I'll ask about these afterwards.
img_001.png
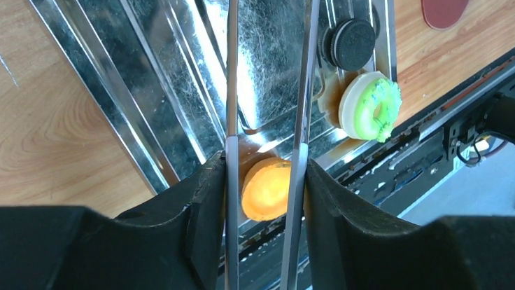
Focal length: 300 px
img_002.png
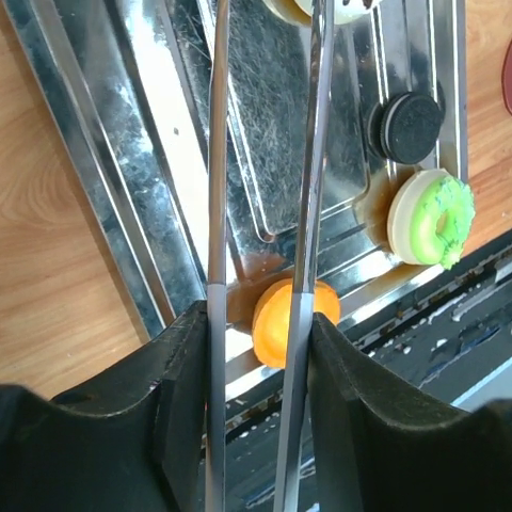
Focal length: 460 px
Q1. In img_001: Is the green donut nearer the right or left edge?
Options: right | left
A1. right

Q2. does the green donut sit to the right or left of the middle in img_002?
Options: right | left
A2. right

